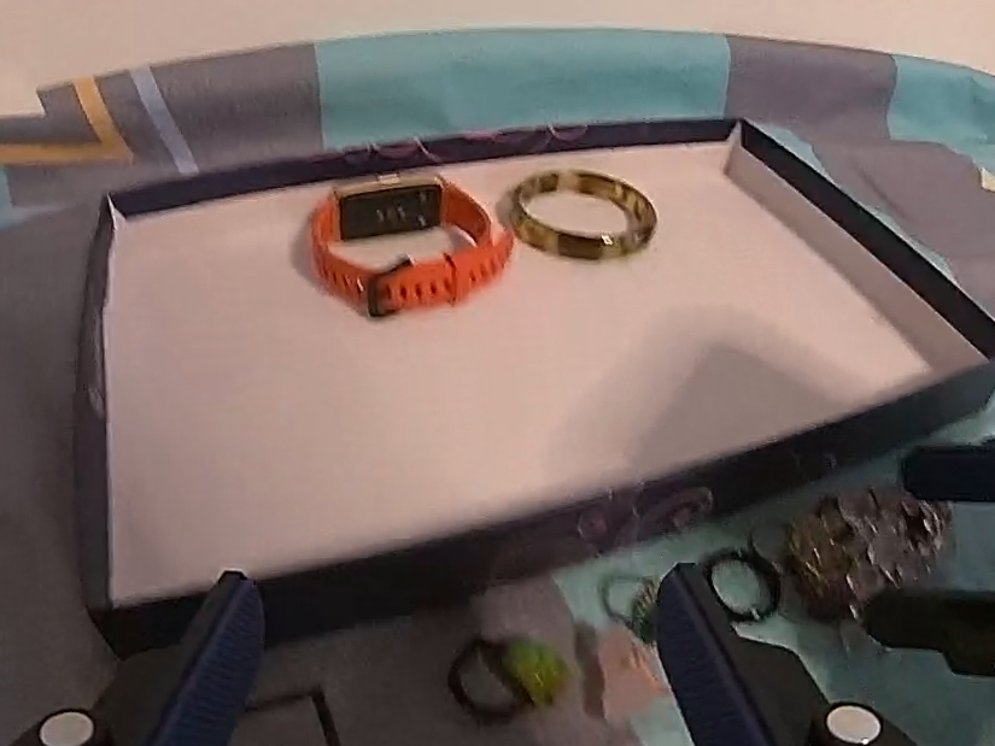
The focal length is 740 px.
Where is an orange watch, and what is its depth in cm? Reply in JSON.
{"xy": [386, 209], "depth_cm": 27.8}
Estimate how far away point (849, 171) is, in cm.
36.0
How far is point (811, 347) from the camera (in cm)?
25.1
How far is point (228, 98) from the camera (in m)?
0.335
